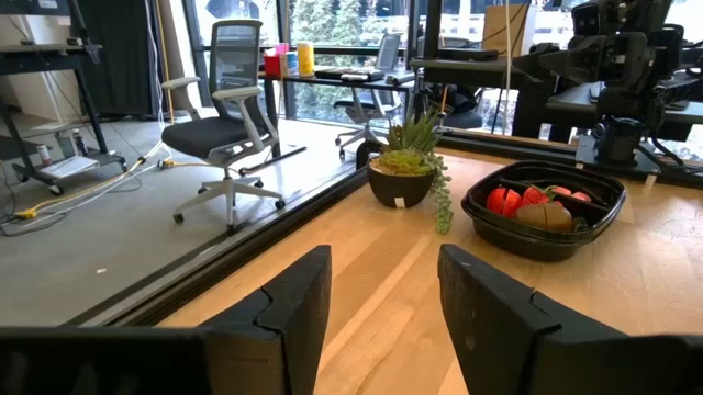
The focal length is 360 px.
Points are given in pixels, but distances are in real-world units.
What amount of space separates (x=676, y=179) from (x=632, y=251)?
0.279m

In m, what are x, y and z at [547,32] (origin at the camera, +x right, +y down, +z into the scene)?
(0.631, -0.552, 1.152)

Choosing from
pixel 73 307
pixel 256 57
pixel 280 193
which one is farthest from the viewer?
pixel 280 193

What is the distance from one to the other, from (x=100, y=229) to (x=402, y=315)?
2310mm

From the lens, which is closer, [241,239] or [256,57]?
[241,239]

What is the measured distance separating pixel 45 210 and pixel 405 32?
2.955 meters

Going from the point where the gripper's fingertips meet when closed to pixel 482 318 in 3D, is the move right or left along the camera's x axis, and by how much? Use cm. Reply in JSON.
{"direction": "right", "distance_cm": 1.7}

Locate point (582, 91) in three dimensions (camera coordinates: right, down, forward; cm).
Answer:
(62.9, -30.2, 97.1)

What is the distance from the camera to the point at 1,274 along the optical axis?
1.690 metres

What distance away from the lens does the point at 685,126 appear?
29.93 inches

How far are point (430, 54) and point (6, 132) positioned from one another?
3.631 m

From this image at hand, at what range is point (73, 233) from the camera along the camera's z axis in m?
2.022

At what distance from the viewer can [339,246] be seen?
0.429 meters

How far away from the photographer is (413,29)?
2.943 meters

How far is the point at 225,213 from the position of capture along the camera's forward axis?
2.225 metres

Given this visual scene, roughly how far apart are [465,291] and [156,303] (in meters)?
0.320

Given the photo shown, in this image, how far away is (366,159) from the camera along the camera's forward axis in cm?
69.6

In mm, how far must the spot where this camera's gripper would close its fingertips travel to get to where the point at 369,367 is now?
199

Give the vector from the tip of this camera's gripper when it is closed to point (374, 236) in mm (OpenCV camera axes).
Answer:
(14, 26, 340)

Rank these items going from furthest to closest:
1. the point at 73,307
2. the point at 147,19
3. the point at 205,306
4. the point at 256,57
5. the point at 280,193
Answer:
1. the point at 147,19
2. the point at 280,193
3. the point at 256,57
4. the point at 73,307
5. the point at 205,306

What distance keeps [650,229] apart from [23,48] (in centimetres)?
311.6

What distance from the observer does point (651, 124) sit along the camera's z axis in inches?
22.71

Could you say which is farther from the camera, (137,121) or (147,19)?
(137,121)

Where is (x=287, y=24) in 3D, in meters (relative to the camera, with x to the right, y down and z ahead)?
(-0.695, -1.818, 3.643)

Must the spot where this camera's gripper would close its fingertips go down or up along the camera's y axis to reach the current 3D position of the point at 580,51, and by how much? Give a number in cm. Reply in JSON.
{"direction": "up", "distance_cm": 21.9}

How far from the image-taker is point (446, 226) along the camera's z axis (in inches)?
18.00

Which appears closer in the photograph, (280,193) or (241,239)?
(241,239)
